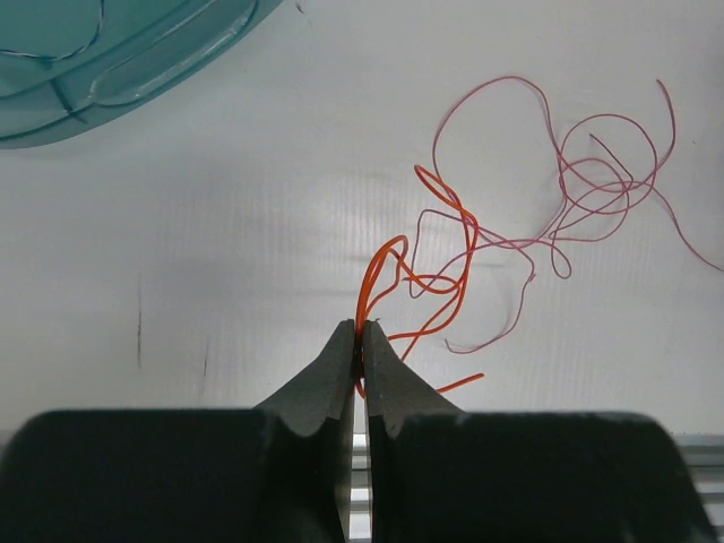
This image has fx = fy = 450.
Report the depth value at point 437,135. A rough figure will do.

11 inches

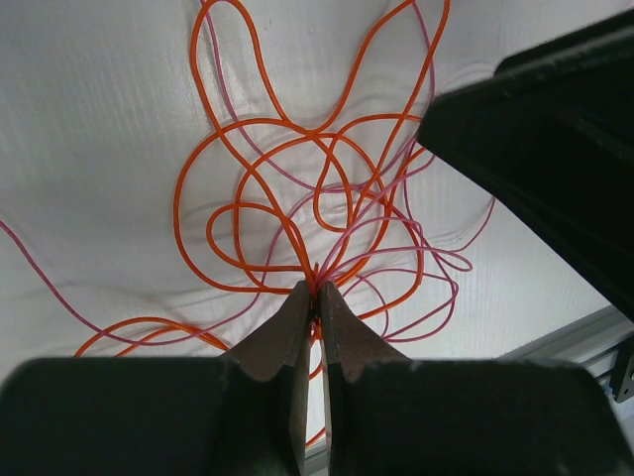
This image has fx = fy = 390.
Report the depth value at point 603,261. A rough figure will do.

3 inches

